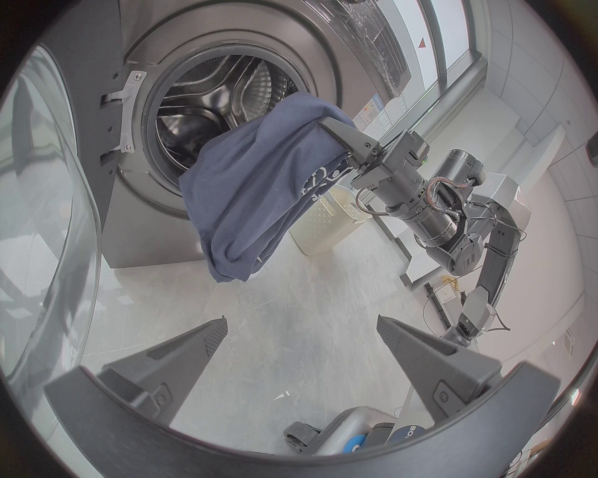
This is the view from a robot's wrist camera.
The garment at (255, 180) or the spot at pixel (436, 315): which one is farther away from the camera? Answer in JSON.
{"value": "spot at pixel (436, 315)"}

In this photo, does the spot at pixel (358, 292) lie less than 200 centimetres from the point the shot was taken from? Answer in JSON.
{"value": true}

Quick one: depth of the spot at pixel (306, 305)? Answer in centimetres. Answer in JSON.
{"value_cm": 70.6}

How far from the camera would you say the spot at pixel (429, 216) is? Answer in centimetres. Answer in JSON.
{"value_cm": 16.0}

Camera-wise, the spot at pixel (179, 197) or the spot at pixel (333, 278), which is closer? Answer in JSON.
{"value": "spot at pixel (179, 197)"}

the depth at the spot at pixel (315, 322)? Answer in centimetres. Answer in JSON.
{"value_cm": 67.2}

